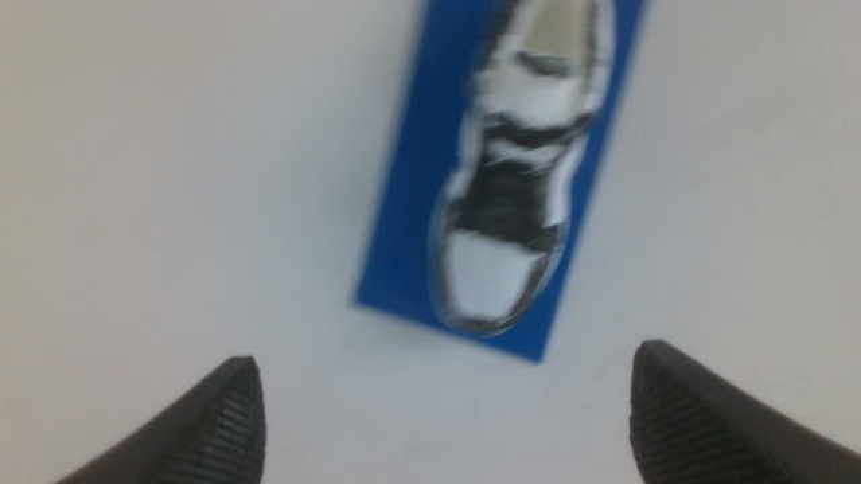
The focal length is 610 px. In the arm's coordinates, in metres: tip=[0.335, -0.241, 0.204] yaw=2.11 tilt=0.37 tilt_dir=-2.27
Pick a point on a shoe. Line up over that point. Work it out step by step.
Shoe: pixel (542, 75)
Spot straight below the gripper: (482, 317)
Gap right in the picture ≈ 0.025 m
Gap up in the picture ≈ 0.089 m
Picture right, in the arm's axes = (cos(yaw), sin(yaw)) = (cos(2.11), sin(2.11)) = (-0.513, 0.858)
Picture up, in the arm's axes = (-sin(yaw), cos(yaw)) = (-0.858, -0.513)
Move = gap right × picture right + gap up × picture up = 0.025 × (-0.513, 0.858) + 0.089 × (-0.858, -0.513) = (-0.089, -0.024) m
New position = tip + move = (0.335, -0.241) + (-0.089, -0.024) = (0.246, -0.265) m
Length of the move = √((-0.089)² + (-0.024)²) = 0.092 m
Lined up before moving (within 0.02 m)? 0.092 ≥ 0.02, so no
